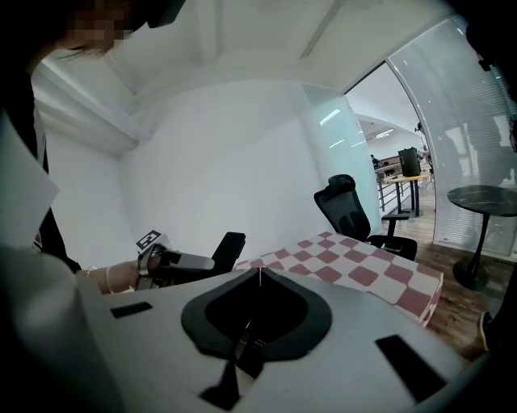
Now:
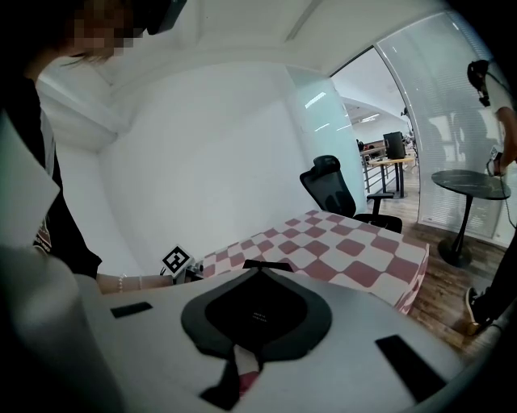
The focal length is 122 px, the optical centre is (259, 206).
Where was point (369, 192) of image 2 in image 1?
[384, 211]
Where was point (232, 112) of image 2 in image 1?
[248, 129]
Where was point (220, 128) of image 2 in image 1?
[237, 145]
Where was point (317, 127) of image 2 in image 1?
[331, 145]
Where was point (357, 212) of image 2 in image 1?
[372, 233]
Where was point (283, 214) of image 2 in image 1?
[296, 234]
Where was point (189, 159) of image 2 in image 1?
[205, 173]
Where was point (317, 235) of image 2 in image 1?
[330, 261]
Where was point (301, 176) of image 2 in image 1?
[315, 195]
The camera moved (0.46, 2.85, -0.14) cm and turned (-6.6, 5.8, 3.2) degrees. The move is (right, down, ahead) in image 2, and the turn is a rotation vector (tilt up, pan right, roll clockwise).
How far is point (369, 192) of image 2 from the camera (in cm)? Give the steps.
Same point in image 1: (384, 211)
Lens distortion: too large to triangulate
Depth by eye: about 203.8 cm
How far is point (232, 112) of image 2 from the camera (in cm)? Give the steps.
Same point in image 1: (248, 129)
Lens distortion: too large to triangulate
Depth by eye: about 99.4 cm
